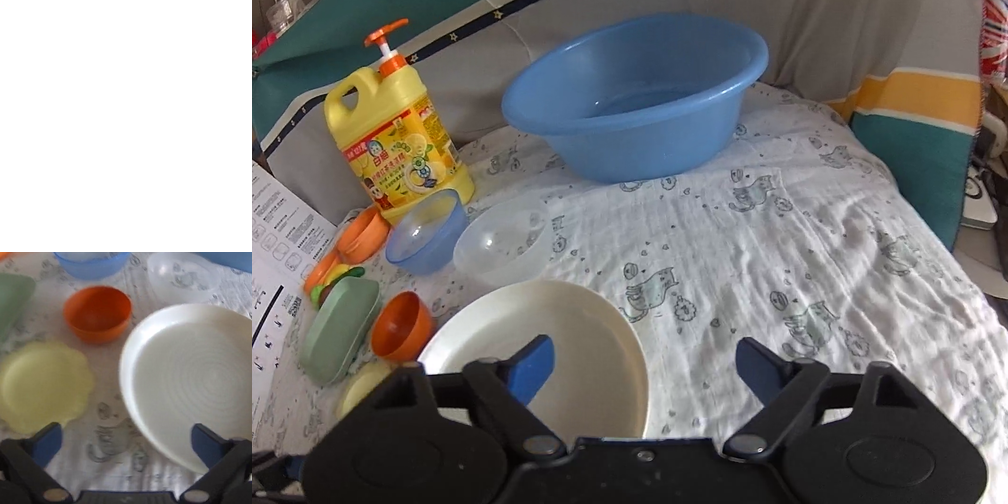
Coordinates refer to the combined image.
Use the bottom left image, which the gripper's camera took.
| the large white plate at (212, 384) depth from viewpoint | 223 mm |
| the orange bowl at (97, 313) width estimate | 65 mm |
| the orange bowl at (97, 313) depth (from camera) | 248 mm |
